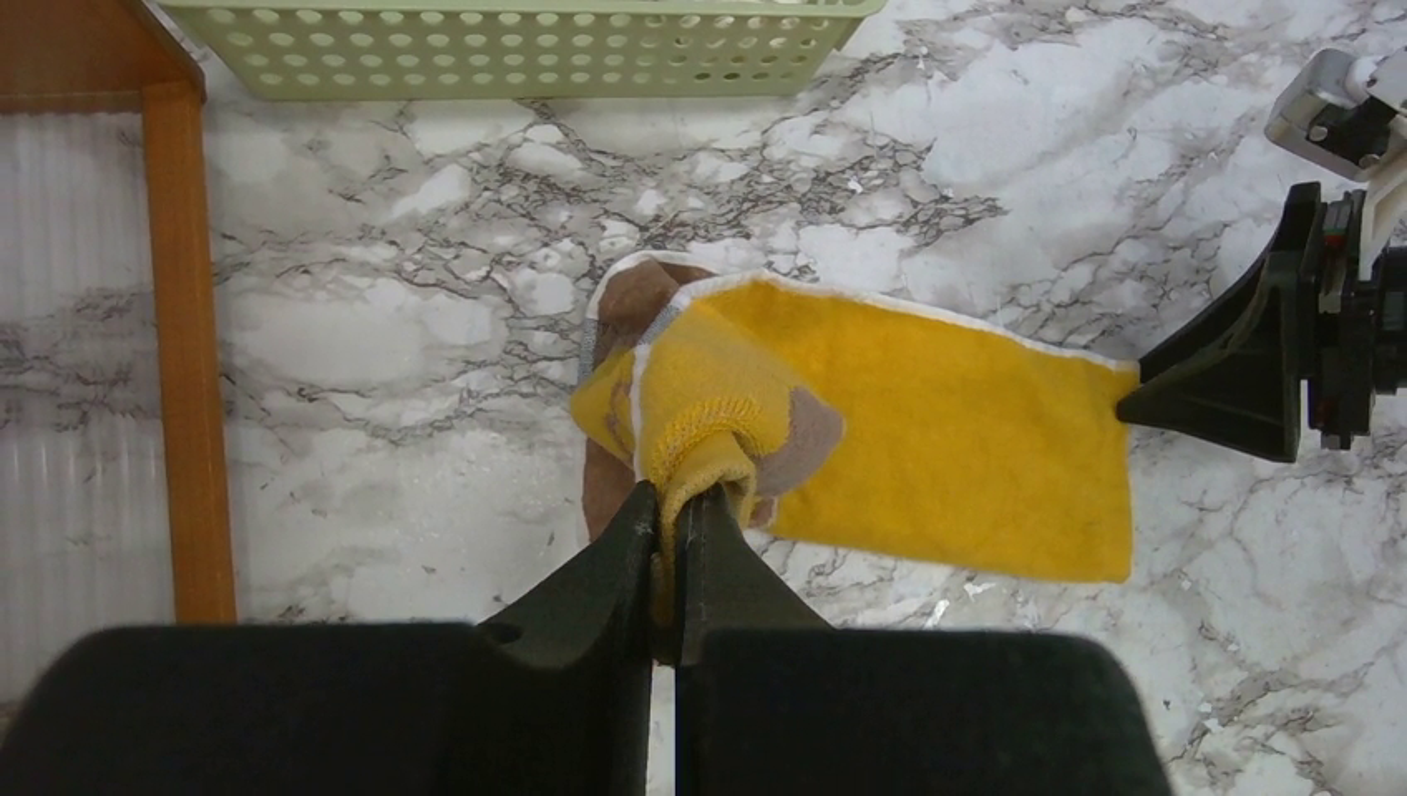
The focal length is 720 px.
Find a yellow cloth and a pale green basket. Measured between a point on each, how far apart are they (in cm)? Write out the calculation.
Yellow cloth: pixel (969, 476), depth: about 37.3 cm
Pale green basket: pixel (306, 48), depth: about 28.8 cm
Gap across the image: about 35.0 cm
Depth gap = 37.3 - 28.8 = 8.5 cm
Total distance = sqrt(gap across the image^2 + depth gap^2) = sqrt(35.0^2 + 8.5^2) = 36.0 cm
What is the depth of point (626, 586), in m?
0.09
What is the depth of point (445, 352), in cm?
33.5
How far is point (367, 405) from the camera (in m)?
0.33
